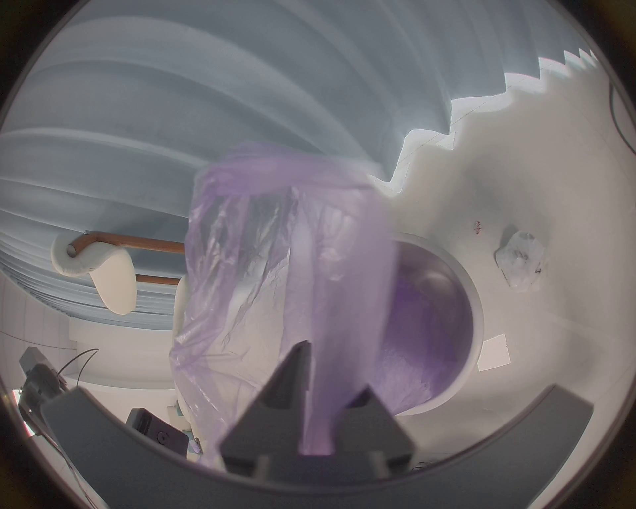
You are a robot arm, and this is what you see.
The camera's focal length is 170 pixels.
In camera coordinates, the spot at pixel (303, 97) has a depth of 226 mm.
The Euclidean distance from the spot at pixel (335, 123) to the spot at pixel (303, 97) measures 75 mm.
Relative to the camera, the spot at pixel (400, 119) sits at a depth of 355 mm.
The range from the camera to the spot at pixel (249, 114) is 281 mm.
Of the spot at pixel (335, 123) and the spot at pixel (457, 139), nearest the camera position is the spot at pixel (335, 123).
